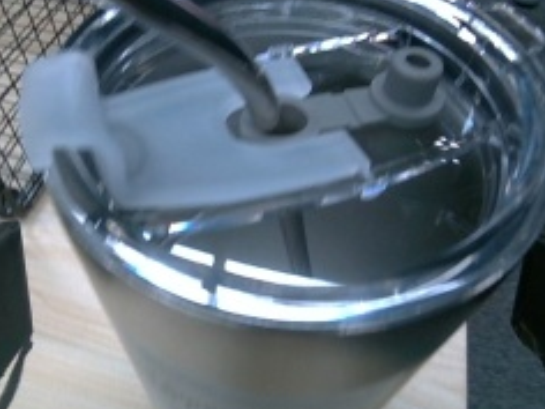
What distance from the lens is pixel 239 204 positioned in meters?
0.08

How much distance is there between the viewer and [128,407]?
208 millimetres

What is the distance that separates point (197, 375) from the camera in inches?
3.45

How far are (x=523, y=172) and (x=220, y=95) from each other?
2.13 inches

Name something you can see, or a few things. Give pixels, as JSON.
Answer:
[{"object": "clear lid", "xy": [315, 135]}]

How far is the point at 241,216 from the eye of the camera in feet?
0.26

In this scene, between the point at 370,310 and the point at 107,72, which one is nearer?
the point at 370,310

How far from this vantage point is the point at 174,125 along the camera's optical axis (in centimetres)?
8.7

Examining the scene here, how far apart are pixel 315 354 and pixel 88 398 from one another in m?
0.17

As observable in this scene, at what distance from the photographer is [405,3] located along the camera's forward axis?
111 millimetres

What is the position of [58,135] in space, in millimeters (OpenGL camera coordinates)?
(-29, 9, -66)

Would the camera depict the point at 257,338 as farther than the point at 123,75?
No

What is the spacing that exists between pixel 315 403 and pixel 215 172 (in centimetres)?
4.6

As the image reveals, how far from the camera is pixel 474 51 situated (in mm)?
105

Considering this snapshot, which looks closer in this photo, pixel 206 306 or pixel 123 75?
pixel 206 306

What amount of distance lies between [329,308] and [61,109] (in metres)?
0.04

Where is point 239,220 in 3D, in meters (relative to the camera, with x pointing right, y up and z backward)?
(-0.005, -0.003, -0.079)

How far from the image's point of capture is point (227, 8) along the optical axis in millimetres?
113
